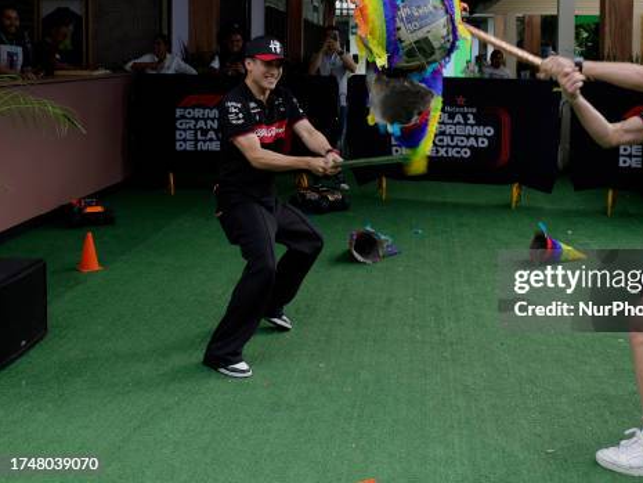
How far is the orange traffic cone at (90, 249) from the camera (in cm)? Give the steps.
Endpoints: (87, 232), (97, 271)
Actual size ≈ 32.6 cm
Apparent size = √((97 − 87)² + (271 − 232)²) = 40 px
Focal length ≈ 940 px
Distance = focal length × actual size / apparent size = 940 × 32.6 / 40 = 766.1 cm
